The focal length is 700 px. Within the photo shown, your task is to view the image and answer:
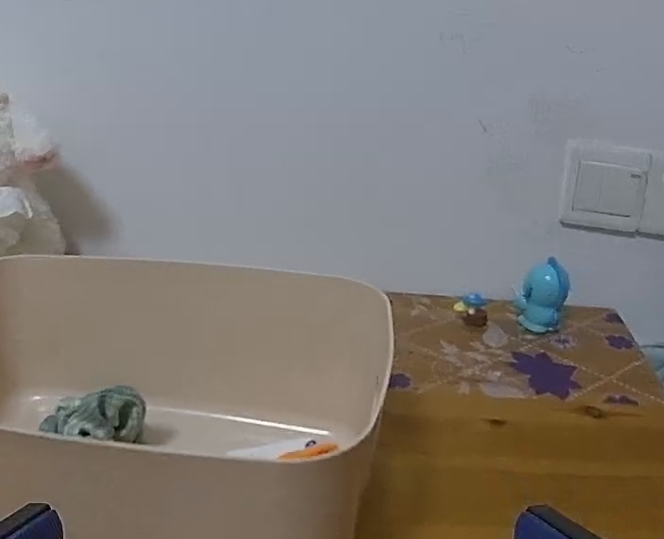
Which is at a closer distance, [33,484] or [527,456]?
[33,484]

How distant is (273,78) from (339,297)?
0.984ft

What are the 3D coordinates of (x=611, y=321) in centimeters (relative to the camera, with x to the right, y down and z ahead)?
(29.2, 5.0, 69.7)

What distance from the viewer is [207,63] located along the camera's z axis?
26.09 inches

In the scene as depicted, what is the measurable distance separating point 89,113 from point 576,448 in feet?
1.818

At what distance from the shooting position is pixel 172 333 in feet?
1.586

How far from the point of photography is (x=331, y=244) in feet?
2.383

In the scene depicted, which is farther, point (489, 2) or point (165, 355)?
point (489, 2)

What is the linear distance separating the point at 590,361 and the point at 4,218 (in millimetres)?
552

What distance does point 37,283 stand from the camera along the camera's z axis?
18.86 inches

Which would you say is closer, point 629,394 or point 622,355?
point 629,394

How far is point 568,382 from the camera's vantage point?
1.888 feet

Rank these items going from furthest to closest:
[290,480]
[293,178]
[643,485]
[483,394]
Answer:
[293,178]
[483,394]
[643,485]
[290,480]

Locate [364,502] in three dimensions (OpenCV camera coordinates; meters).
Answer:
(0.021, 0.146, 0.426)

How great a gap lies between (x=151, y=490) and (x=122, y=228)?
0.491 meters

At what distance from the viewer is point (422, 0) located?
63.2cm

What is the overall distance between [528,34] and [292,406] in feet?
1.372

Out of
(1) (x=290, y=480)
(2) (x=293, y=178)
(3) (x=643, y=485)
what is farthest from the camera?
(2) (x=293, y=178)

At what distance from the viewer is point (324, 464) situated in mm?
276

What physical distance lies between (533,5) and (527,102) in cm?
9.7

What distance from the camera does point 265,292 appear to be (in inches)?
18.29

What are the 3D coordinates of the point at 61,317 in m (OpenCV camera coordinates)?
(-0.197, 0.032, 0.487)

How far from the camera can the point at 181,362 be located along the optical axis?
488 mm
